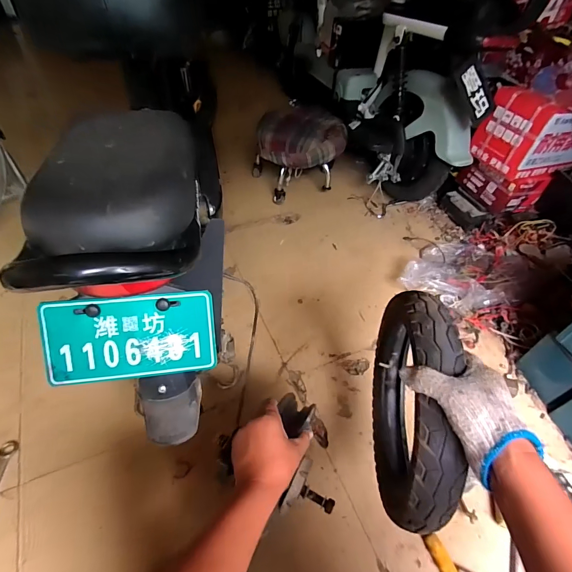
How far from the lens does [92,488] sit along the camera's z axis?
73.5 cm

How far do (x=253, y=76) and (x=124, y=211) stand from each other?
2.089 meters

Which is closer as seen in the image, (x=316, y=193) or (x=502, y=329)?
(x=502, y=329)

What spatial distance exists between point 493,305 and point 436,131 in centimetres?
54.5

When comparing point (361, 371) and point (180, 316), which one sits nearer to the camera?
point (180, 316)

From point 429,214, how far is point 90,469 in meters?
1.318

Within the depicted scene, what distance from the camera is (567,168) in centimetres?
116.4

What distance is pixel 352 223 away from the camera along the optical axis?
1305mm

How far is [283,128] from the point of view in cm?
129.5

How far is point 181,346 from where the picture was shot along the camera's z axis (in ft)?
1.379

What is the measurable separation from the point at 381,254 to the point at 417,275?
14.9 centimetres

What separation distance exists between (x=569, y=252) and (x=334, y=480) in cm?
101.9

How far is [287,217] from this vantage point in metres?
1.314

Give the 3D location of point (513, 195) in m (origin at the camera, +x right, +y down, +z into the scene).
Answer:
(0.736, -0.292, 1.156)

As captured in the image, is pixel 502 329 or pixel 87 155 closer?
pixel 87 155

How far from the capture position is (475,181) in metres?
1.243

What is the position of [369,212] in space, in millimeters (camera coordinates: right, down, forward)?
(317, -276, 1350)

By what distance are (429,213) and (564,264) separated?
1.501 feet

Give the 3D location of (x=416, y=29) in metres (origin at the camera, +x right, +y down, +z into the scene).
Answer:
(0.365, -0.722, 1.005)

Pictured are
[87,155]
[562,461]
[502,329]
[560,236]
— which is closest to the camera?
[87,155]

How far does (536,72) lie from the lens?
3.352 feet

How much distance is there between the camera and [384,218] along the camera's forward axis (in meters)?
1.335

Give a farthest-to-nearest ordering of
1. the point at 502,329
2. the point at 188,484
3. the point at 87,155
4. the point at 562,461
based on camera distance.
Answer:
1. the point at 502,329
2. the point at 562,461
3. the point at 188,484
4. the point at 87,155
